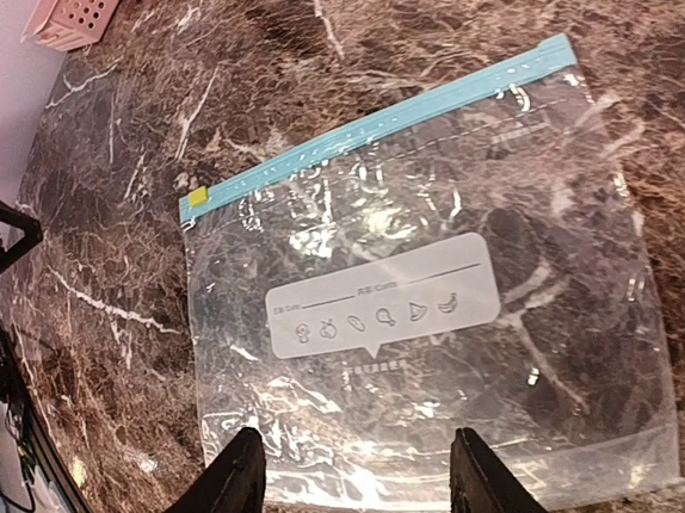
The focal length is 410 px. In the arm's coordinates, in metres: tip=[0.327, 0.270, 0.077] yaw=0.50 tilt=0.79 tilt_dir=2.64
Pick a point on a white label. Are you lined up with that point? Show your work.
White label: at (437, 288)
Going straight down, the gripper lands at: (438, 402)
Offset right in the image ≈ 0.000 m
Offset up in the image ≈ 0.046 m
Image right, in the arm's axes = (cos(yaw), sin(yaw)) = (cos(0.50), sin(0.50)) = (0.878, 0.479)
Image up, in the arm's axes = (-sin(yaw), cos(yaw)) = (-0.479, 0.878)
Move = offset right * image right + offset up * image up = 0.000 * (0.878, 0.479) + 0.046 * (-0.479, 0.878) = (-0.022, 0.040) m
Target = tip + move = (0.327, 0.270) + (-0.022, 0.040) = (0.305, 0.310) m
Length of the move = sqrt((-0.022)^2 + 0.040^2) = 0.046 m
Lined up (within 0.02 m)? 0.046 >= 0.02, so no
